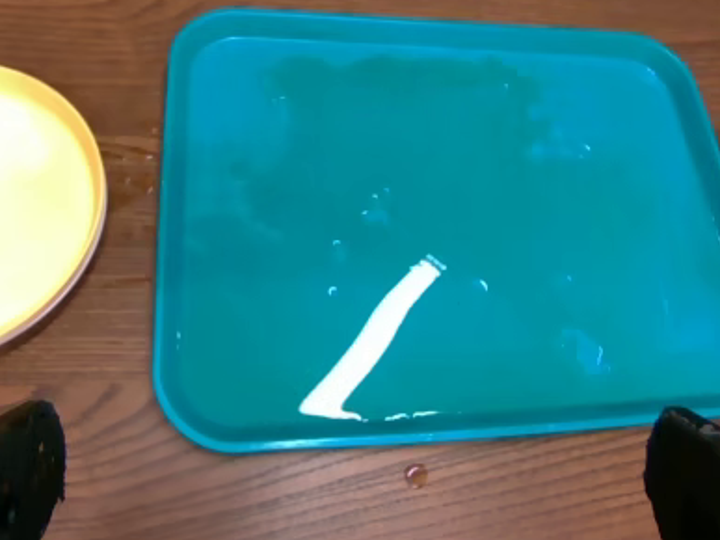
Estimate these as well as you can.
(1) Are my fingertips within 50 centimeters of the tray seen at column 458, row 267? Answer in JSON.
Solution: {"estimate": true}
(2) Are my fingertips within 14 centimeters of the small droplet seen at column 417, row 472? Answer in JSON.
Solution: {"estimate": false}
